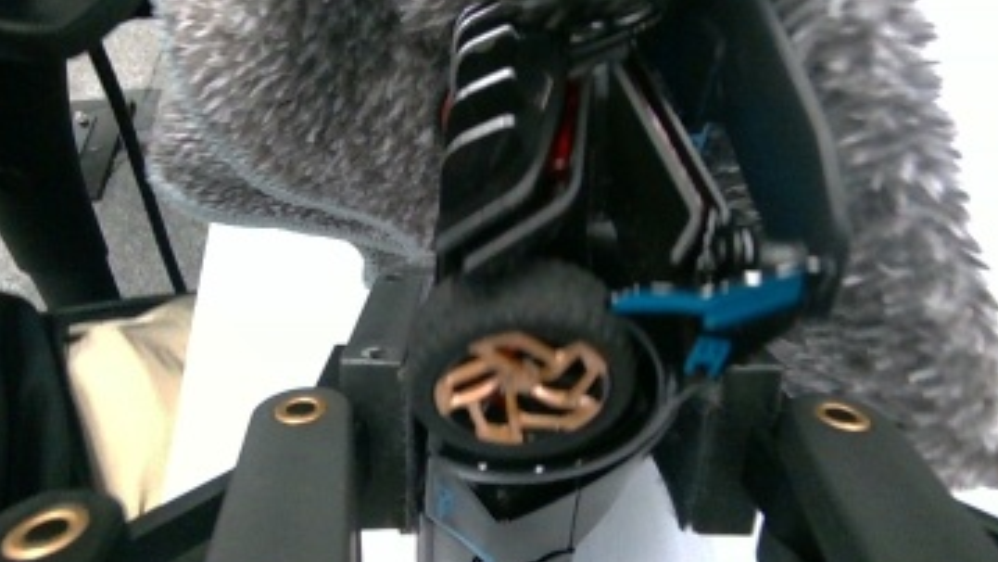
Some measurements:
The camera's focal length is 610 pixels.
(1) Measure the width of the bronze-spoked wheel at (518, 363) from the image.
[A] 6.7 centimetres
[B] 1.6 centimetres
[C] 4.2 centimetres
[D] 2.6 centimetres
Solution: D
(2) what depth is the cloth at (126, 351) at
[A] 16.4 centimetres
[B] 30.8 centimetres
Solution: B
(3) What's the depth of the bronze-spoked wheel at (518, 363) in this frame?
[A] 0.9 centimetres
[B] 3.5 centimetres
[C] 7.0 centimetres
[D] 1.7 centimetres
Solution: C
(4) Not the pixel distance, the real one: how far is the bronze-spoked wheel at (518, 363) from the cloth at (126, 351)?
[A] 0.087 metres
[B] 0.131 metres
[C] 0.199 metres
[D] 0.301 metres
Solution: D
